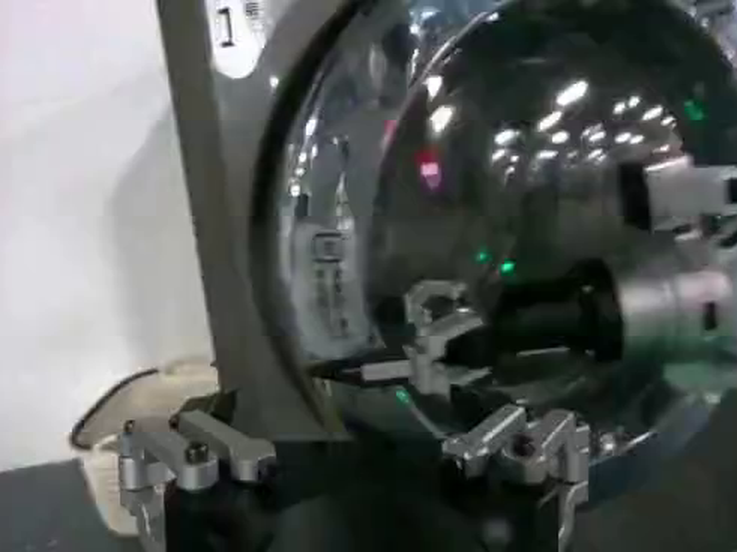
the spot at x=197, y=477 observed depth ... 132 millimetres
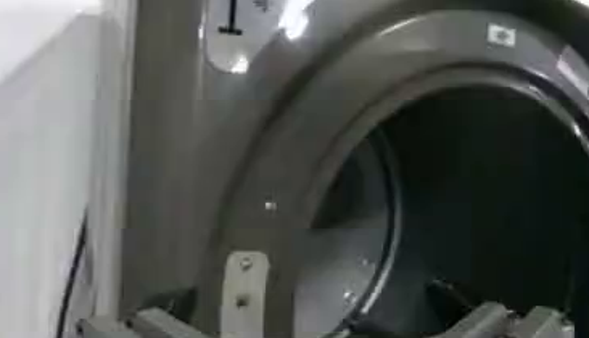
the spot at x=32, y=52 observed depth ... 1041 millimetres
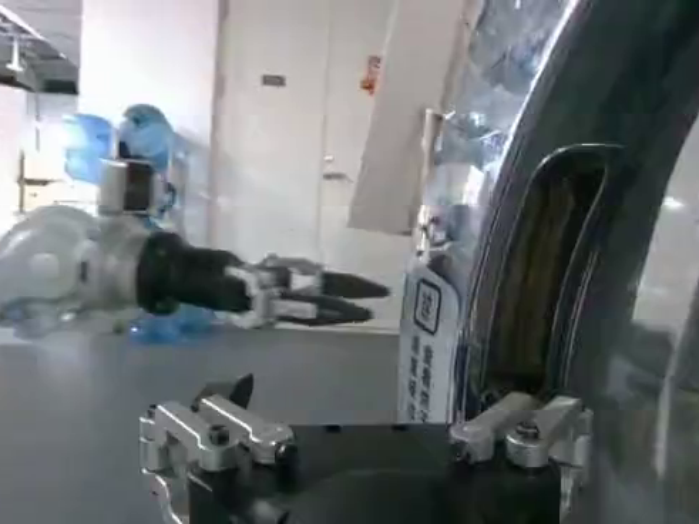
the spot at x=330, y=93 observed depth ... 3240 millimetres
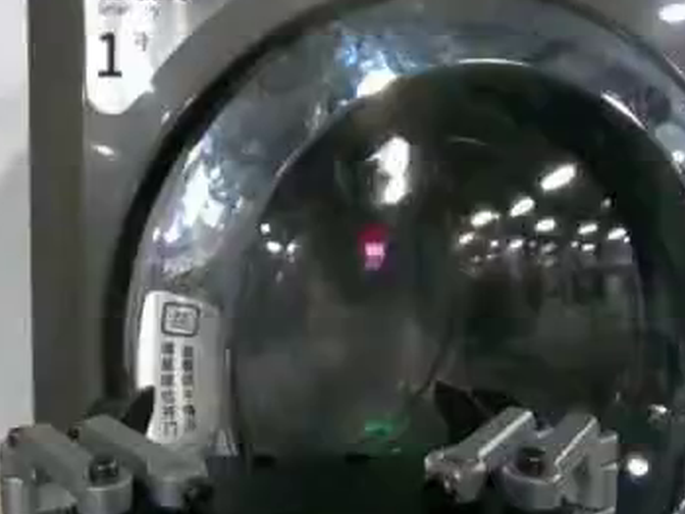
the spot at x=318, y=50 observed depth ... 486 millimetres
